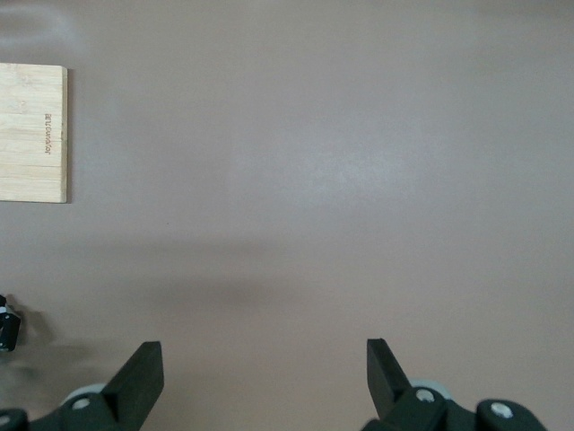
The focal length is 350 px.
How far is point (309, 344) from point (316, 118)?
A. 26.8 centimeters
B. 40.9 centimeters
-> B. 40.9 centimeters
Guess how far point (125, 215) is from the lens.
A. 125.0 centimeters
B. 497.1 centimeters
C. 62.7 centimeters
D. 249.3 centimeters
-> C. 62.7 centimeters
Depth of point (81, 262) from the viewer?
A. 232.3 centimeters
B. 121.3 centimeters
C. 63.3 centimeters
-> C. 63.3 centimeters
